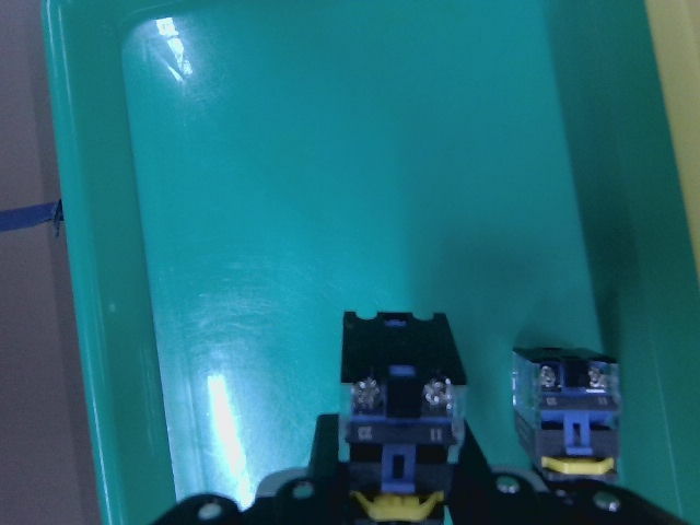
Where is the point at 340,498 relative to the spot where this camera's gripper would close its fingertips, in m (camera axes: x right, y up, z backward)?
(-0.014, 0.002, 0.041)

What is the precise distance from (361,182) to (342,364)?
0.353 ft

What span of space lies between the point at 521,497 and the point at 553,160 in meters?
0.145

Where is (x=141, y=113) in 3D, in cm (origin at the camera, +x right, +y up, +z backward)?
(-9.6, 6.8, -23.1)

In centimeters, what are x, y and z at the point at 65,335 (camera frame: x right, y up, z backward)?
(-13.2, -3.3, -23.3)

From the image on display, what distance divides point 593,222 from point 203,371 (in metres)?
0.178

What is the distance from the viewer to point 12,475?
0.235m

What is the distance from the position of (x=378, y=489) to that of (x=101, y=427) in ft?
0.434

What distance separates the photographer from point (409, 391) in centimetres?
12.2

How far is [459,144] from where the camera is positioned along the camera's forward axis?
216 millimetres

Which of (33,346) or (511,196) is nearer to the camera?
(511,196)

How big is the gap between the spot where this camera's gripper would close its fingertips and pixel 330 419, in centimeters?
2.1

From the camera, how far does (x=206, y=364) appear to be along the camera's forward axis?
0.739ft

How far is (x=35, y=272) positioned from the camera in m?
0.235

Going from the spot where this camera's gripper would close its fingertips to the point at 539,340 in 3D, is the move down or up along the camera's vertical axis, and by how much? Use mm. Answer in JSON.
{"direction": "up", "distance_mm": 25}

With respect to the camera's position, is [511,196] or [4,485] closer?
[511,196]

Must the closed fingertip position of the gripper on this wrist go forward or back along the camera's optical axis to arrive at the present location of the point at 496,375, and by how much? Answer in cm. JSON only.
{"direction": "forward", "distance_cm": 5.2}

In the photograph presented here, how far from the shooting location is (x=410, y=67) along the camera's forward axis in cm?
21.9

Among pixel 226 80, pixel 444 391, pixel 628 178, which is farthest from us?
pixel 226 80

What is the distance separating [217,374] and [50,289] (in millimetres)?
88

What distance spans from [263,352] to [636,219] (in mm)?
165

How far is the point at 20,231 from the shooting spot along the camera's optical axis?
0.774 feet

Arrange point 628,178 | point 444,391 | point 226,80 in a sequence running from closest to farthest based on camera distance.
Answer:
point 444,391
point 628,178
point 226,80

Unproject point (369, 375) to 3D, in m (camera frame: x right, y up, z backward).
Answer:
(0.004, -0.028, -0.125)

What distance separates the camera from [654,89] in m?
0.185

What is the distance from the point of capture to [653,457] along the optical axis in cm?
20.4

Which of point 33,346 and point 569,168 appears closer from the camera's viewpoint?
point 569,168
